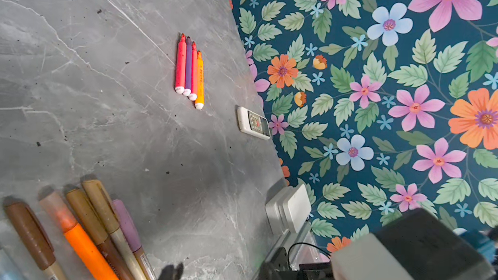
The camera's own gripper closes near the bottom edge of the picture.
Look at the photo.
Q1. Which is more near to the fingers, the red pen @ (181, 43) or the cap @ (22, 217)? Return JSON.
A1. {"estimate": "cap"}

